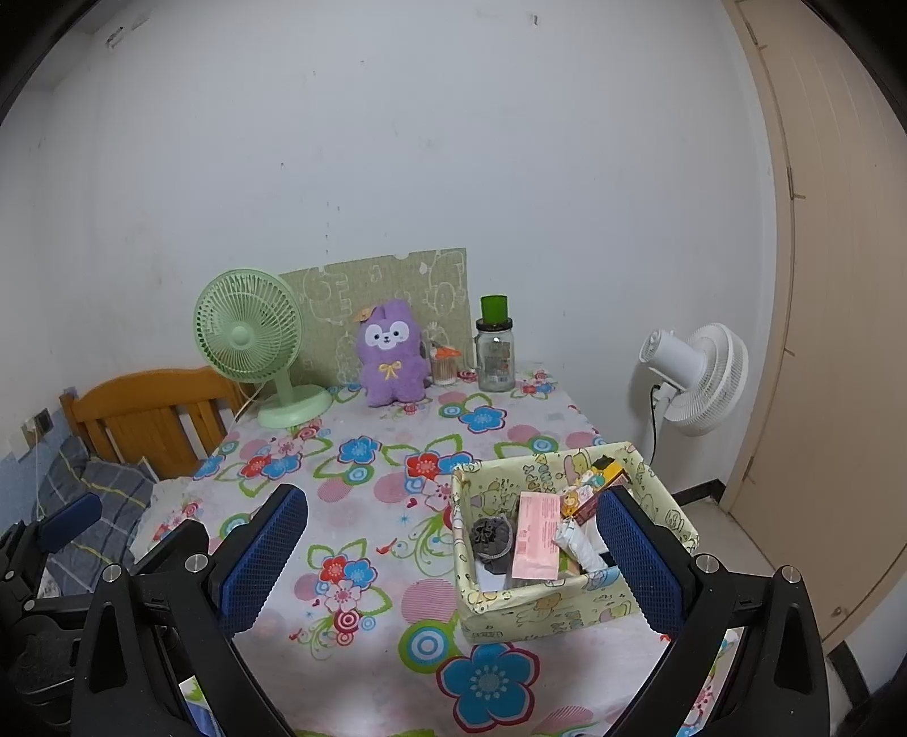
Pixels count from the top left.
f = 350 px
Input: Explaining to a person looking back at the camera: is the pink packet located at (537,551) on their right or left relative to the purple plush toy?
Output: Left
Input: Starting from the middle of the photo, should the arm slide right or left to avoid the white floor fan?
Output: Left
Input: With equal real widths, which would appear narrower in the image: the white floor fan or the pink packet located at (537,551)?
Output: The white floor fan
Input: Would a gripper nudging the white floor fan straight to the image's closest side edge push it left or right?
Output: Right
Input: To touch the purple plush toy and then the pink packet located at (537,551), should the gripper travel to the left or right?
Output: Right
